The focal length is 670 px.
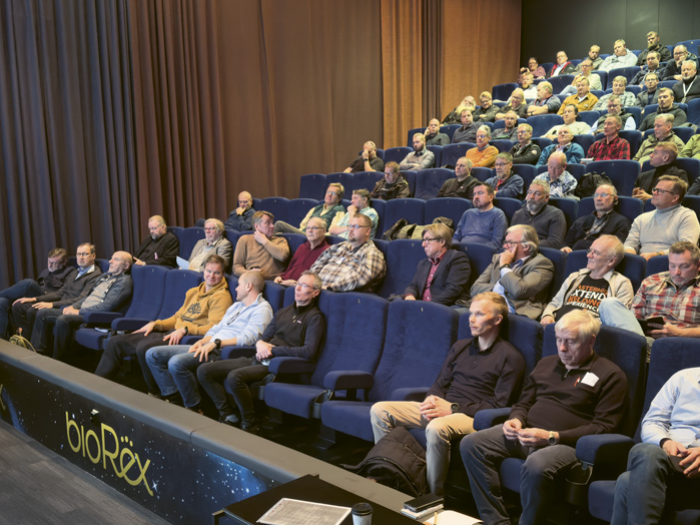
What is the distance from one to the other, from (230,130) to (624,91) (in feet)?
13.3

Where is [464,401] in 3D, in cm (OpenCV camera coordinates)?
(45, 54, 260)

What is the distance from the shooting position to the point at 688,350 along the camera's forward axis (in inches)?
86.4

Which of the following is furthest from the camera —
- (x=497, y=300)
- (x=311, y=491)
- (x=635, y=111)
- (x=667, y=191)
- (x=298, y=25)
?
(x=298, y=25)

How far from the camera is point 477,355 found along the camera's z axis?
2659 millimetres

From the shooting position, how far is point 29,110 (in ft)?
19.1

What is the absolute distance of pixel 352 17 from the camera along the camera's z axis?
8.39 m

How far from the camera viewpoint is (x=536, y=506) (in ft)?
6.56

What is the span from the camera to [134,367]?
4157 millimetres

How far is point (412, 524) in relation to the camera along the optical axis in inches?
60.2

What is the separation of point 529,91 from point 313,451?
261 inches

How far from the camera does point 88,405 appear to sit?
2.84 m

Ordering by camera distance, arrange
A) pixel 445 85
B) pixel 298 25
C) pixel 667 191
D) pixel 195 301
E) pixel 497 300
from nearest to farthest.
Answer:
1. pixel 497 300
2. pixel 667 191
3. pixel 195 301
4. pixel 298 25
5. pixel 445 85

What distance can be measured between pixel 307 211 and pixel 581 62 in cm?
433

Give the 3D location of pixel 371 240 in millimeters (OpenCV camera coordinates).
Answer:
(133, -134, 4162)

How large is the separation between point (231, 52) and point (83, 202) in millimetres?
2292

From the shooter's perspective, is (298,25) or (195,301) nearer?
(195,301)

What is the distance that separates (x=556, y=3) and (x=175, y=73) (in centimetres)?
643

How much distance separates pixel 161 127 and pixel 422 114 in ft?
13.2

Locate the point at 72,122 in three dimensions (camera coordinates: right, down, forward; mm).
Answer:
(-2467, -1245, 6053)

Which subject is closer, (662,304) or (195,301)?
(662,304)

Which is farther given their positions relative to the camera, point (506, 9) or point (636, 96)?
point (506, 9)

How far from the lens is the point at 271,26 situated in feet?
24.8
